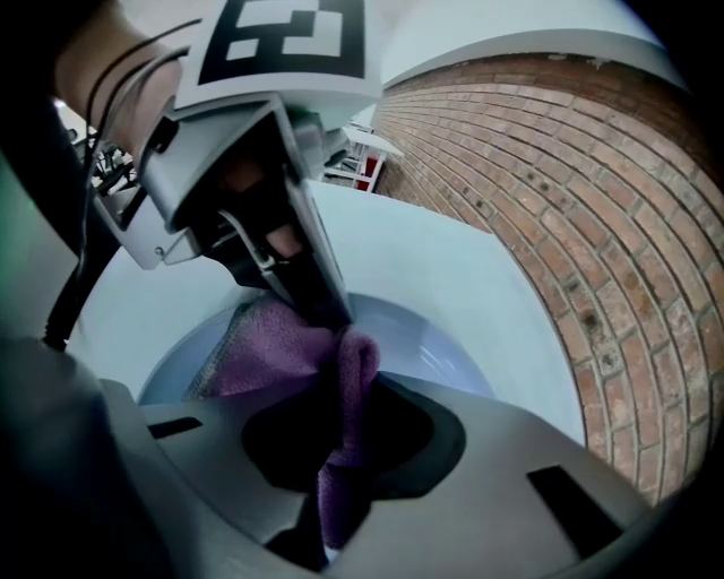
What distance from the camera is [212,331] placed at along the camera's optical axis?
0.091 metres

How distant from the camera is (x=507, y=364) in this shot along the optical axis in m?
0.168

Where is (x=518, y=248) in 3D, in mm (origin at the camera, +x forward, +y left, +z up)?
(373, -442, 112)

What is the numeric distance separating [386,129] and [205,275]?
2.388 meters

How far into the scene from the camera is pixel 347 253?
0.204m

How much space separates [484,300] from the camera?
0.226 m

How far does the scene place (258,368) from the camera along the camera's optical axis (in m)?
0.092

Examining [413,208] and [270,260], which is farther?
[413,208]

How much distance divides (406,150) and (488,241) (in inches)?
45.62

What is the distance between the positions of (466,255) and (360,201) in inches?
8.65

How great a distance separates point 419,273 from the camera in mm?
218

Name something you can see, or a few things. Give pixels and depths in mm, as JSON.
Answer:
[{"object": "blue plate", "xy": [442, 351], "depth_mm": 128}, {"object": "purple cloth", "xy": [283, 351], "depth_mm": 98}]

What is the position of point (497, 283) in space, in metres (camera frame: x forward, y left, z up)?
(0.267, -0.252, 0.009)

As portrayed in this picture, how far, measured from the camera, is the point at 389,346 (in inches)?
5.21

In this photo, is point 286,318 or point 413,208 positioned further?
point 413,208

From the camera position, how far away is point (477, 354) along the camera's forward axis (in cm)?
16.6

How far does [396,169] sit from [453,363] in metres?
1.534

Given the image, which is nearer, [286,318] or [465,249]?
[286,318]
